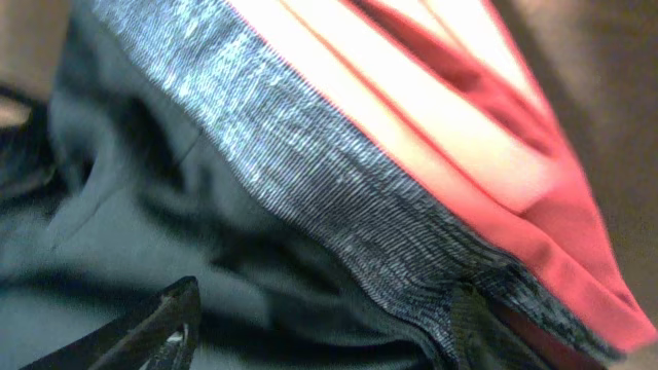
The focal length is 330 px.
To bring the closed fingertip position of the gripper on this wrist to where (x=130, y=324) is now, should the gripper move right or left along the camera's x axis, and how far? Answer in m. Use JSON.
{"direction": "left", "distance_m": 0.038}

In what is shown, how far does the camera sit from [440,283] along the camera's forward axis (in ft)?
0.335

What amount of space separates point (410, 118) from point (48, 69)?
0.627ft

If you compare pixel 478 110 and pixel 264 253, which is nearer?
pixel 478 110

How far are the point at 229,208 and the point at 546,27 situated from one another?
12.8cm

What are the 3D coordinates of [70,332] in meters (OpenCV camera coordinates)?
(-0.128, 0.075, 0.165)

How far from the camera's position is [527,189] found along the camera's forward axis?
9.5cm

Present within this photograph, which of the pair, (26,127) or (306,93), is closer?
(306,93)

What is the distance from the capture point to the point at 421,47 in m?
0.109

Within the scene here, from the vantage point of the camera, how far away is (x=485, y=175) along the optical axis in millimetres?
96

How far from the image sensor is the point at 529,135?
0.097 meters

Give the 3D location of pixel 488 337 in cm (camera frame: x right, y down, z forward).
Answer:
(3.2, 3.0, 6.5)

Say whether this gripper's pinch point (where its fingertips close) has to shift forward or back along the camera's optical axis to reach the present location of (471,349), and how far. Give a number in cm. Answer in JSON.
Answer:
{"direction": "back", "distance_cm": 2.2}

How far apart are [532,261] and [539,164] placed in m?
0.027

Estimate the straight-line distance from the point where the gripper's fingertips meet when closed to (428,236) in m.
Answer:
0.036

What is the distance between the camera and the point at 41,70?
0.577 feet

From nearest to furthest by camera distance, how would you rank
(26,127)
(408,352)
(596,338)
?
(596,338) < (408,352) < (26,127)

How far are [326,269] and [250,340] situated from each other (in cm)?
4.8

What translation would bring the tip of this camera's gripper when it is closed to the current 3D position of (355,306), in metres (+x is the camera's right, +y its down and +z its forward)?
(0.011, 0.010, 0.025)

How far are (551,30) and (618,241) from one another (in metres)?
0.068

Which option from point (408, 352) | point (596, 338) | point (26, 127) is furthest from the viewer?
point (26, 127)

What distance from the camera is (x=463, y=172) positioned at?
97 millimetres

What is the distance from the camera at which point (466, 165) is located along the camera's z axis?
97mm

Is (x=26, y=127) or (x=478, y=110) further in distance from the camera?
(x=26, y=127)

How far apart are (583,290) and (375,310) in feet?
0.202

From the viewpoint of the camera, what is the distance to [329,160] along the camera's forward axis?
10.3 cm

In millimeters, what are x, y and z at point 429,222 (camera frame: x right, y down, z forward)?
(30, 11, 97)
